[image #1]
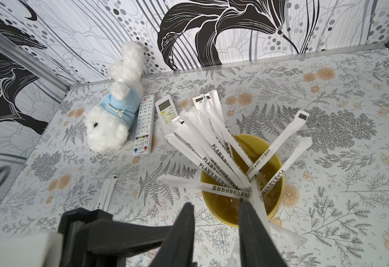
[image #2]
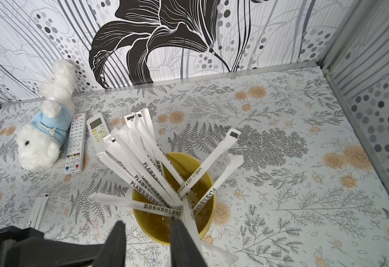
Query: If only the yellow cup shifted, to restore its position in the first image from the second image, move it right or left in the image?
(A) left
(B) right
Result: B
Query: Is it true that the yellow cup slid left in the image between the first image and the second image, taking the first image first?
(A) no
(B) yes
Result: B
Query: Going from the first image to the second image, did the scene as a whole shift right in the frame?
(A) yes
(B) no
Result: B
